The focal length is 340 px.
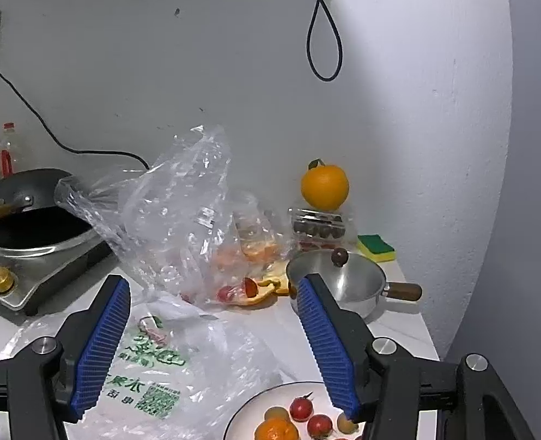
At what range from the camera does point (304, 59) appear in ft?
2.188

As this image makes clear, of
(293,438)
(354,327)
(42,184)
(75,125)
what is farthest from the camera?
(75,125)

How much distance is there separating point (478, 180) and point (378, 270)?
1.367 ft

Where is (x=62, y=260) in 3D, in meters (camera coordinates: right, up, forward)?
(-0.337, -0.074, 0.475)

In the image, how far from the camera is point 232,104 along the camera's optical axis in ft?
2.342

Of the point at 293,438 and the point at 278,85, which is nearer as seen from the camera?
the point at 293,438

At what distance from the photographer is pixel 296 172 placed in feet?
2.478

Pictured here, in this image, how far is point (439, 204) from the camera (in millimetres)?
751

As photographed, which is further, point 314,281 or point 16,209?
point 16,209

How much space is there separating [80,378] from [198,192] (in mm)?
467

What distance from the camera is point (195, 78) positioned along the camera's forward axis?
27.50 inches

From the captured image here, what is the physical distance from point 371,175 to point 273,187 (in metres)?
0.231

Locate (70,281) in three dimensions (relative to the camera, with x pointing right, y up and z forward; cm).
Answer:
(-36.4, -12.2, 53.5)

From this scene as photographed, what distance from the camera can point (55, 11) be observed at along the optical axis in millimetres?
644

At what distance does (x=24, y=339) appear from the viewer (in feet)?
1.075

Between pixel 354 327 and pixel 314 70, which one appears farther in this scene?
pixel 314 70

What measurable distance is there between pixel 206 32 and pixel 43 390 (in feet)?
2.502

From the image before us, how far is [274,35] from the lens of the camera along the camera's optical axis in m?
0.653

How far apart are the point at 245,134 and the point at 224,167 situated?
0.229 m

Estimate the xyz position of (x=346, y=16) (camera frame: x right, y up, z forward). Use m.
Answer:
(0.184, 0.432, 0.624)

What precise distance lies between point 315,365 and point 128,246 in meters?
0.380

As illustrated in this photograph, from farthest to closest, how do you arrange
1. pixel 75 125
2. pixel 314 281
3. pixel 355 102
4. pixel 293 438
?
pixel 75 125
pixel 355 102
pixel 293 438
pixel 314 281

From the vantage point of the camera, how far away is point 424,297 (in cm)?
84.1
